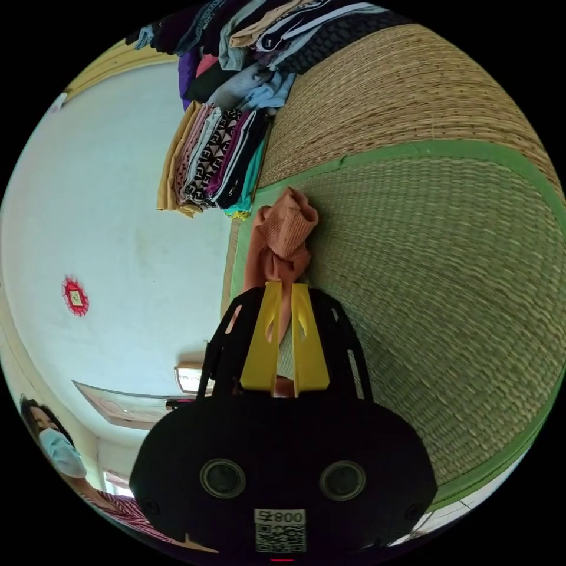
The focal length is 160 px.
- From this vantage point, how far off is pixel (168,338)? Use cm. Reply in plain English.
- From where the picture was taken, pixel (168,338) is about 89.7 cm away.
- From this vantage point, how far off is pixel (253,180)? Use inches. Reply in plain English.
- Seen from the camera, pixel (253,180) lies at a depth of 19.7 in.
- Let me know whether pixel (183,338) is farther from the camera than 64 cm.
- Yes
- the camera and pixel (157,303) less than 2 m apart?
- Yes
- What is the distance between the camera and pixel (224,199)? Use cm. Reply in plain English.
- In this image, the depth of pixel (224,199) is roughly 49.0 cm.
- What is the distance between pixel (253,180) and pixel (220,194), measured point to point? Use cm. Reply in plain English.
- Going straight from pixel (253,180) to pixel (220,194) covers 12.5 cm.
